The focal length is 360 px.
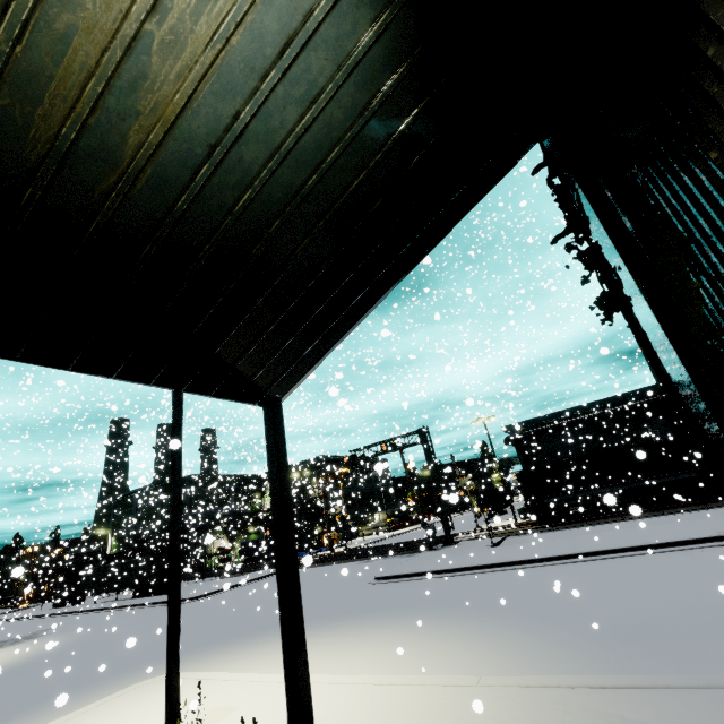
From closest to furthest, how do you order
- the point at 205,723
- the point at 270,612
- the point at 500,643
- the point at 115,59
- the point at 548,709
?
the point at 115,59, the point at 548,709, the point at 205,723, the point at 500,643, the point at 270,612

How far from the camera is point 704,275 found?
272 cm

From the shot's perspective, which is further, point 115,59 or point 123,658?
point 123,658

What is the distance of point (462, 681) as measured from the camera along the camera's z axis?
646 cm

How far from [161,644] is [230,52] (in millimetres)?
20424

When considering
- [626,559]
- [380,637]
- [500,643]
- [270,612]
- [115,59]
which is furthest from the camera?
[270,612]

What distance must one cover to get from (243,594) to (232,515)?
44.2 m

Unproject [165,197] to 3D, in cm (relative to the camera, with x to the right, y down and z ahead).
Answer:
(-191, -160, 353)

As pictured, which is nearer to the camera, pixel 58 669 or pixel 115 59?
pixel 115 59

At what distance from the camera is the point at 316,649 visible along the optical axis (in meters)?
10.7

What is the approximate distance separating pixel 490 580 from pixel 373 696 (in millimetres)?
9978

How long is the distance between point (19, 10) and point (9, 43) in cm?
21

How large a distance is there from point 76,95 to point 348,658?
39.4 feet

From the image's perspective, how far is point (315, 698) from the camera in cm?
700

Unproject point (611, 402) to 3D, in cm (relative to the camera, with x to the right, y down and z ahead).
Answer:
(2935, 473, 4259)

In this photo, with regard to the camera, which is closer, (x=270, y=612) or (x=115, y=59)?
(x=115, y=59)

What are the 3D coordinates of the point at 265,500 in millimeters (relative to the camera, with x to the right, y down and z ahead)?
(-19204, 27515, 71875)

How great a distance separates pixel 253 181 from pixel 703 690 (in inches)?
344

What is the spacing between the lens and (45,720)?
9.49 meters

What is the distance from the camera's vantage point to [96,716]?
8297 mm

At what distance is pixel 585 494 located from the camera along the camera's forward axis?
91.6 ft

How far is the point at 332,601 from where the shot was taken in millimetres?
17031

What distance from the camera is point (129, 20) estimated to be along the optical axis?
2611 millimetres
